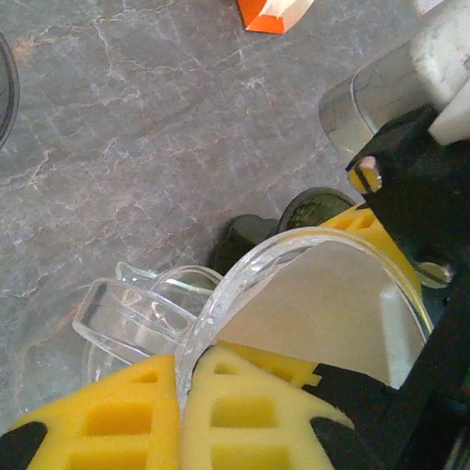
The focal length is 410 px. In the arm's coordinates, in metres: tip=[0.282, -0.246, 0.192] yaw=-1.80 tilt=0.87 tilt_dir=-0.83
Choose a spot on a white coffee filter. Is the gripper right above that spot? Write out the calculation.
White coffee filter: at (324, 313)
Spot straight below the gripper: (23, 338)
Error right in the picture: about 0.062 m
Error up in the picture: about 0.012 m
Picture right, in the arm's axes = (cos(yaw), sin(yaw)) = (cos(-1.80), sin(-1.80)) = (-0.227, -0.974)
Picture up, in the arm's axes = (-sin(yaw), cos(yaw)) = (0.974, -0.227)
Move = error right * picture right + error up * picture up = 0.062 * (-0.227, -0.974) + 0.012 * (0.974, -0.227) = (-0.002, -0.063) m
New position = tip + move = (0.282, -0.246) + (-0.002, -0.063) = (0.280, -0.309) m
Distance to move = sqrt((-0.002)^2 + (-0.063)^2) = 0.063 m
Lined up (within 0.02 m)? 0.063 >= 0.02, so no
